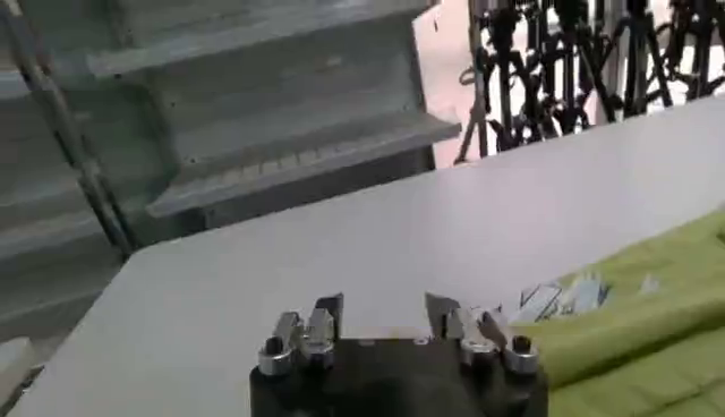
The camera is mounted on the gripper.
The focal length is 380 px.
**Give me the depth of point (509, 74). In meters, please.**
1.21

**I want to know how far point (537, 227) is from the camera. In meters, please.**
0.40

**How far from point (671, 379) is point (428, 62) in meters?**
1.37

